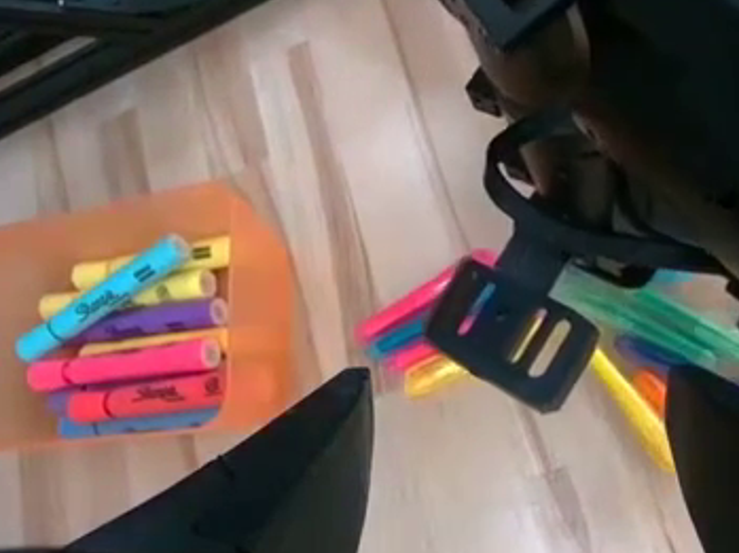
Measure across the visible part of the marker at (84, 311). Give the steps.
True size ≈ 12.0 cm
Opposite edges: (19, 357), (185, 243)
Size in the image = √((185 - 19)² + (357 - 243)²) = 201 px
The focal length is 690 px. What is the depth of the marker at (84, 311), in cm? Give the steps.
Distance = focal length · true size / size in the image = 690 · 12.0 / 201 = 41.2 cm
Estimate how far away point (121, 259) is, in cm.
41.9
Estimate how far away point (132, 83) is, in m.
0.478
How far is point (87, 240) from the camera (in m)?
0.415
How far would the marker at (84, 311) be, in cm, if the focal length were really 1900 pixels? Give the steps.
Distance = focal length · true size / size in the image = 1900 · 12.0 / 201 = 113.4 cm
